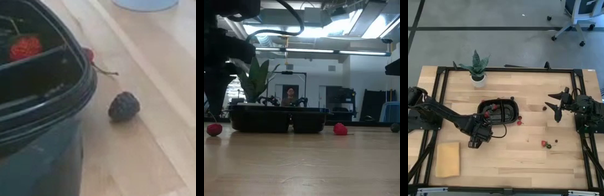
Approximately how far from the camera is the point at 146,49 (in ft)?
1.478

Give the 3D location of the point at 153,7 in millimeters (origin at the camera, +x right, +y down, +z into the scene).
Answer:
(73, -118, 519)

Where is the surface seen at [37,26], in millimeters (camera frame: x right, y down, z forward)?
(-63, -76, 429)

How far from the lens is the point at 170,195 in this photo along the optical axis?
291 mm

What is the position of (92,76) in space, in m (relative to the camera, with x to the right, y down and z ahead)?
(-0.004, -0.018, 0.330)

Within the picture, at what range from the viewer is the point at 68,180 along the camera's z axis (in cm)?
9.6

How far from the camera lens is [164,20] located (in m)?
0.504

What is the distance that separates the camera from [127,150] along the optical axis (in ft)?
1.074

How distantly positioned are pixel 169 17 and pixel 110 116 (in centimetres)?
21.3

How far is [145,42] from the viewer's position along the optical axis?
1.519 feet

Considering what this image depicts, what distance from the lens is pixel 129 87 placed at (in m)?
0.396

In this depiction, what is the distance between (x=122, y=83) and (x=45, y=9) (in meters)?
0.114

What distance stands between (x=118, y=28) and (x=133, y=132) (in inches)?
7.22

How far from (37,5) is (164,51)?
0.147 meters

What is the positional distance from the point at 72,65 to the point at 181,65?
127 millimetres

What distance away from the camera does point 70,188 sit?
9.6 centimetres

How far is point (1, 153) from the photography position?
314 mm
